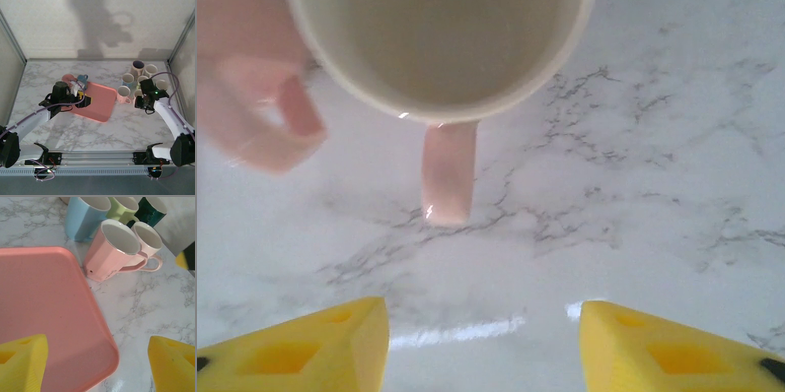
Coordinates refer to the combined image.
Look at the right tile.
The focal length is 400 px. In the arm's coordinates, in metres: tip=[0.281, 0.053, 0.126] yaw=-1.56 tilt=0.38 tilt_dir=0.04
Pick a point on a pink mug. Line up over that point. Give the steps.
Pink mug: at (208, 10)
Going straight down, the gripper lands at: (487, 223)
Offset right in the image ≈ -0.078 m
Offset up in the image ≈ 0.079 m
Image right, in the arm's axes = (cos(yaw), sin(yaw)) = (cos(-1.56), sin(-1.56)) = (0.011, -1.000)
Image up, in the arm's axes = (-sin(yaw), cos(yaw)) = (1.000, 0.011)
Move = offset right * image right + offset up * image up = -0.078 * (0.011, -1.000) + 0.079 * (1.000, 0.011) = (0.078, 0.079) m
Target = tip + move = (0.281, 0.053) + (0.078, 0.079) = (0.359, 0.132) m
Length of the move = sqrt(0.078^2 + 0.079^2) = 0.111 m
Lined up before the move (within 0.02 m)? 0.111 >= 0.02, so no
